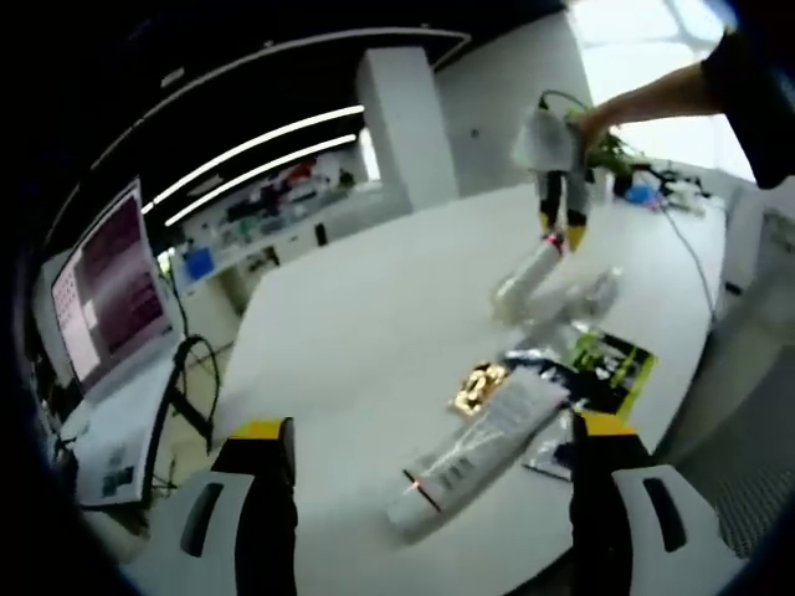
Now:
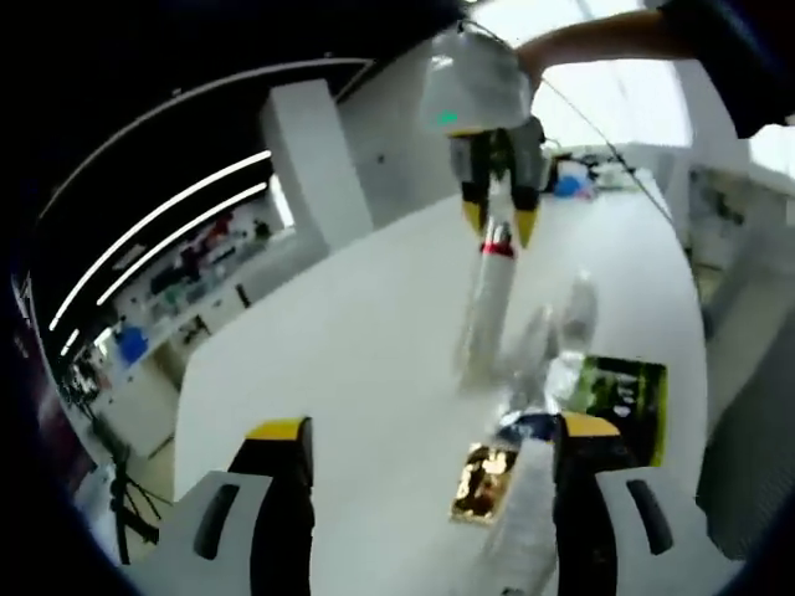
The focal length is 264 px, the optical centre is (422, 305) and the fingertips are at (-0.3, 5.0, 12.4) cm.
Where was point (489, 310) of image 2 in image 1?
[526, 281]
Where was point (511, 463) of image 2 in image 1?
[503, 377]
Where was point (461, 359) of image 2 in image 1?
[495, 300]
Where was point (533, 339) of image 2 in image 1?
[553, 304]
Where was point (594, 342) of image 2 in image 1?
[602, 320]
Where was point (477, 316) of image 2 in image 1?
[516, 281]
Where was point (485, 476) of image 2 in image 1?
[481, 381]
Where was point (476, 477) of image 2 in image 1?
[475, 381]
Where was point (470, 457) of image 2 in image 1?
[476, 367]
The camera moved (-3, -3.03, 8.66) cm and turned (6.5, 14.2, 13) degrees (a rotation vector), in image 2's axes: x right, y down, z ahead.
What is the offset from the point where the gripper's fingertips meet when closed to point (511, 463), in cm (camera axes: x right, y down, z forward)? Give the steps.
In image 1: (503, 377)
Lens distortion: too large to triangulate
Depth ~ 16.6 cm
Right of the camera ~ 6.7 cm
Down from the camera ~ 12.0 cm
From the fingertips = (right, down, depth) - fingertips = (6.7, 12.0, 16.6) - (-0.3, 5.0, 12.4) = (7.0, 7.0, 4.2) cm
Is that point where the fingertips would close? no
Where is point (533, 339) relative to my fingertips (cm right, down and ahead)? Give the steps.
In image 1: (553, 304)
Lens distortion: small
Corrected for the turn = (553, 304) rotated by (-6.5, -14.2, -13) degrees = (480, 313)
Shift in x = 480 - 533 = -53 px
Pixels from centre = 480 - 422 = 58 px
Depth = (focal length * move right - pixels from centre * move ahead) / shift = (264 * (-3) - 58 * 8.66) / (-53) = (-792 - 502.28) / (-53) = -1294.28 / (-53) = 24.4 cm
Right of the camera ~ 11.0 cm
Down from the camera ~ 3.3 cm
From the fingertips = (right, down, depth) - fingertips = (11.0, 3.3, 24.4) - (-0.3, 5.0, 12.4) = (11.3, -1.7, 12.0) cm
Is that point where the fingertips would close? no
